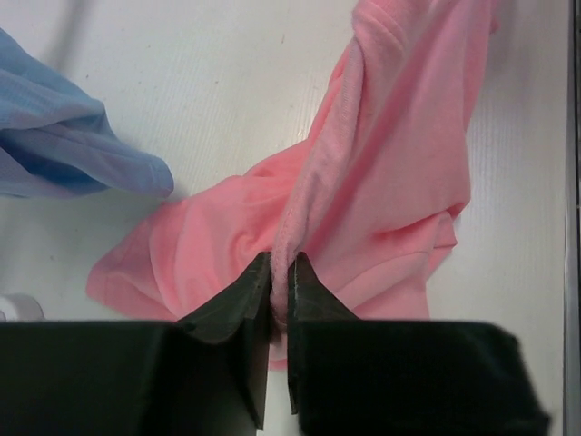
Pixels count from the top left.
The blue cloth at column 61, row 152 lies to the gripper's left.
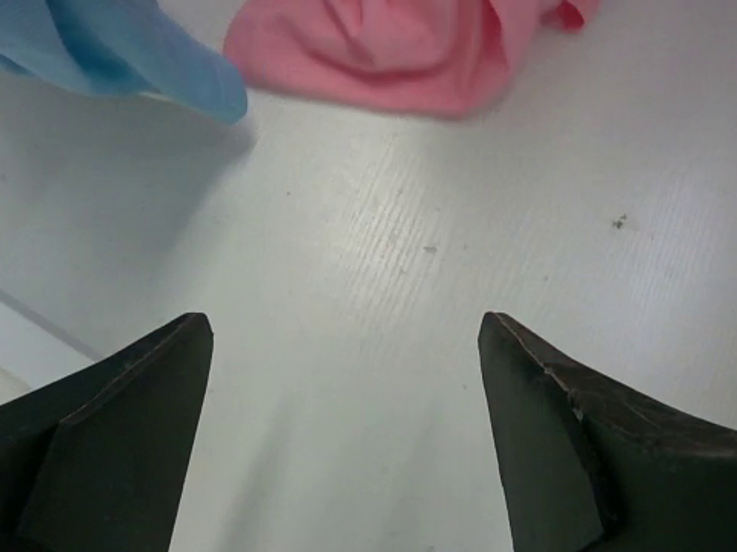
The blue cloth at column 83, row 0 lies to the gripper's left.
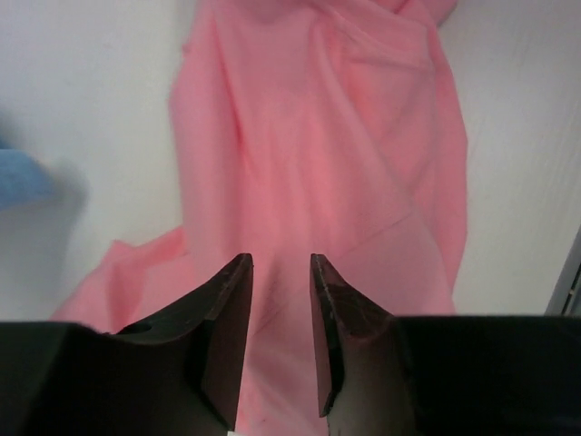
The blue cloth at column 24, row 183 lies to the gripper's left.
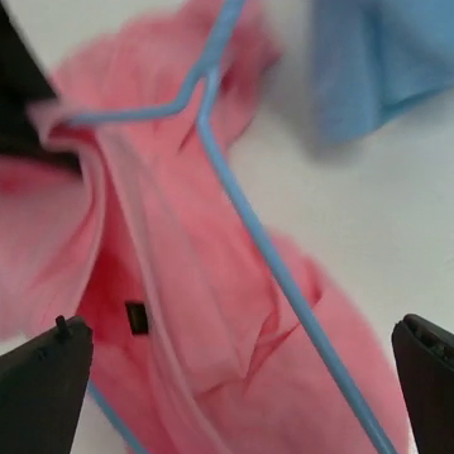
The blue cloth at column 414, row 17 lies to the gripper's right.
